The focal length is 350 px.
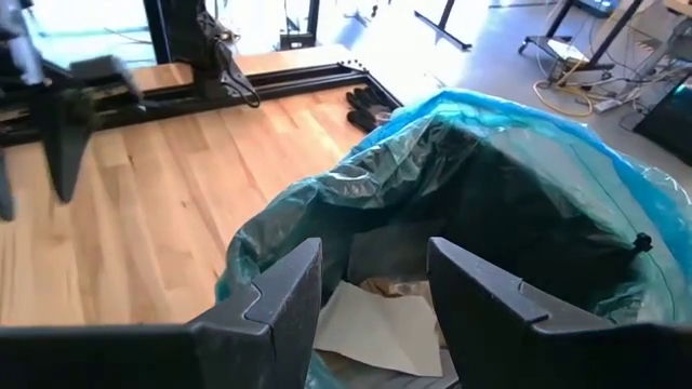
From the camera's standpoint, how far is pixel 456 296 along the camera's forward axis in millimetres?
84

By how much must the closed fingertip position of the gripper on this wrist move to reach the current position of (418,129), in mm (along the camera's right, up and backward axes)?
(46, 69, -160)

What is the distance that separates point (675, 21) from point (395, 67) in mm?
1991

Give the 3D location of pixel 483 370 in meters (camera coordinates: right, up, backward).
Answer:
(0.029, -0.037, -0.073)

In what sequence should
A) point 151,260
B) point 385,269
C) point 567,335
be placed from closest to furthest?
point 567,335, point 385,269, point 151,260

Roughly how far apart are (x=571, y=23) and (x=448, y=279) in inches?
174.16

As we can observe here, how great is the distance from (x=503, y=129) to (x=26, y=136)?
2.288ft

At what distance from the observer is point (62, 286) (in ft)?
1.39

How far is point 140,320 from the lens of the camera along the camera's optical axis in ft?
1.36

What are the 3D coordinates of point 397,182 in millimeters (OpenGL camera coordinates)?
(37, 9, -251)

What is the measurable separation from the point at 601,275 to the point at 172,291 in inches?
17.83

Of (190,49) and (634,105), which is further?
(634,105)

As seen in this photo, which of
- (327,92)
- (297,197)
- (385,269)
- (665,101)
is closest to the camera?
(297,197)

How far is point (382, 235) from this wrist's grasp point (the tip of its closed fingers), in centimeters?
20.2

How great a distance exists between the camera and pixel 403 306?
0.31 meters

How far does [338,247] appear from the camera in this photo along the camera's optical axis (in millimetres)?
290

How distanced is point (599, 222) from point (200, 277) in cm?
44.1

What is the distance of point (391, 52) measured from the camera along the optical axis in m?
2.90

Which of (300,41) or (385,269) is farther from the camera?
(300,41)

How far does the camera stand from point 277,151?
0.65m

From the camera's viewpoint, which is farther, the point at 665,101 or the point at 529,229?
the point at 665,101

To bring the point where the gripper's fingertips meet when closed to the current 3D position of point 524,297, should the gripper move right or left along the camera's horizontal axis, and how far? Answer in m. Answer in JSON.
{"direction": "right", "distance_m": 0.024}

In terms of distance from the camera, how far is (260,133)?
67.2 cm

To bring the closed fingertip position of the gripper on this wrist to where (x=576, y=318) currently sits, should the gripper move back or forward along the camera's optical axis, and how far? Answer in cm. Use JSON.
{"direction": "back", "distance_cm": 5.0}

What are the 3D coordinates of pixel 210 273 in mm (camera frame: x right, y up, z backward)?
(-183, -107, -469)

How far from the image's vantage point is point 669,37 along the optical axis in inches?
96.92

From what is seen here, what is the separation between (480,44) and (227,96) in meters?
3.21
